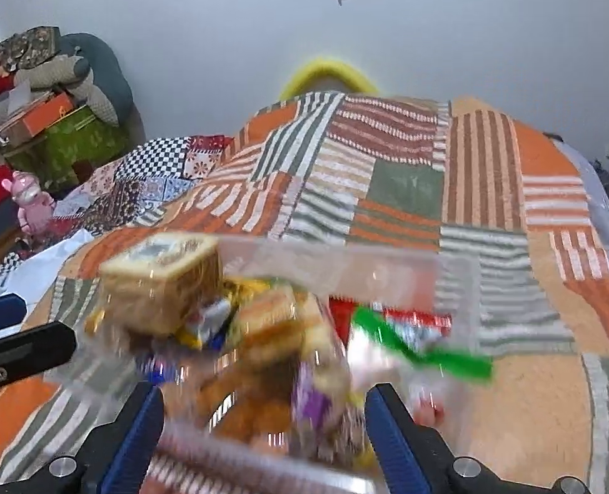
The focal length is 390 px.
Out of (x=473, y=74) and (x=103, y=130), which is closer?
(x=473, y=74)

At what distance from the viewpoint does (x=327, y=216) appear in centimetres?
50.7

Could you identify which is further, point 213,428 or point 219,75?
point 219,75

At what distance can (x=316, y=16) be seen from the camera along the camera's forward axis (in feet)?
4.184

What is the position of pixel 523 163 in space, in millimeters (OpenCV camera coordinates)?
(340, -139, 524)

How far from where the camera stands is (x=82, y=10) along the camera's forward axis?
4.396ft

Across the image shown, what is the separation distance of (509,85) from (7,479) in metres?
1.704

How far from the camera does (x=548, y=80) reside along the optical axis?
119.5 centimetres

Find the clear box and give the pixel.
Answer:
[455,283]

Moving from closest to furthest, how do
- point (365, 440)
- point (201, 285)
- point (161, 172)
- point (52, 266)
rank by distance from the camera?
point (365, 440) → point (201, 285) → point (52, 266) → point (161, 172)

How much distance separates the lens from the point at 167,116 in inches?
64.87

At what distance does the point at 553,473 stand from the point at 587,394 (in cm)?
5.8

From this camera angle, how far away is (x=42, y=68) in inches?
52.06

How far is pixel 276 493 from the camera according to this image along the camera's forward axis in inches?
7.75

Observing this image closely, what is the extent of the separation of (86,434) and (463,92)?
1.555 m

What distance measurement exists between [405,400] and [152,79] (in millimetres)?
1764

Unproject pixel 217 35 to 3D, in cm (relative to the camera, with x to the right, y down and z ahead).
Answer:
(-32.2, -87.3, 137.8)

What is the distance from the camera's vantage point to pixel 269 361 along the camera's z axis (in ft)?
0.582
